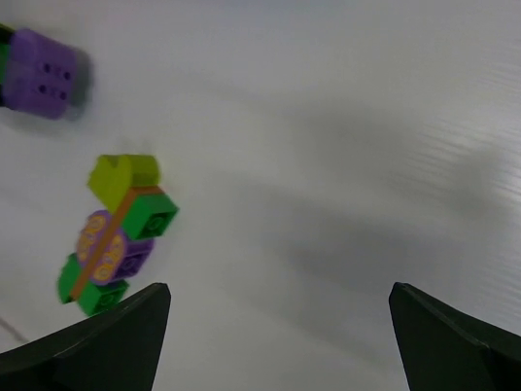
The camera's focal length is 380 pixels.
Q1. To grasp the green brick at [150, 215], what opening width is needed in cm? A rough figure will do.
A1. 3 cm

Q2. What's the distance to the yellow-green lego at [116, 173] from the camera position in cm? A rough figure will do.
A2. 29 cm

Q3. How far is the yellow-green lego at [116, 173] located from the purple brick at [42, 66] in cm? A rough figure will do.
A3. 10 cm

